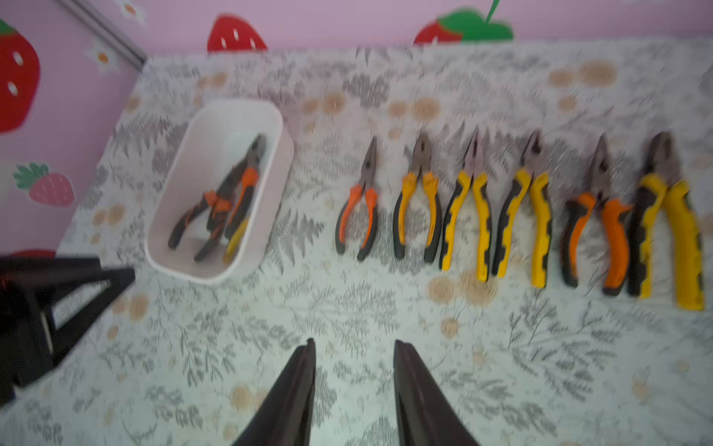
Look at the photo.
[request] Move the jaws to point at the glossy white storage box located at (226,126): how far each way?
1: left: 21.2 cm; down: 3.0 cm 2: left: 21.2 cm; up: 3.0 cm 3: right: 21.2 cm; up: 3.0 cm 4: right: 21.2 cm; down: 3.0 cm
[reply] 2: left: 21.2 cm; up: 3.0 cm
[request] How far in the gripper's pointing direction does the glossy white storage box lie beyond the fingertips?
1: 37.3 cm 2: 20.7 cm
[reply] 1: 37.3 cm
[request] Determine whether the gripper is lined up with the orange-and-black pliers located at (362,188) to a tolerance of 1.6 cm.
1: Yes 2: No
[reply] 2: No
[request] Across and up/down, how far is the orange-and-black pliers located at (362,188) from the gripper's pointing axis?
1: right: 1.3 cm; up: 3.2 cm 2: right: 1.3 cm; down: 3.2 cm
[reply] 2: right: 1.3 cm; down: 3.2 cm
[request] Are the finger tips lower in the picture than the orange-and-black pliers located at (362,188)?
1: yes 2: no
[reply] 1: yes
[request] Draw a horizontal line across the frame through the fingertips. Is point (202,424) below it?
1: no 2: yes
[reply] 2: yes
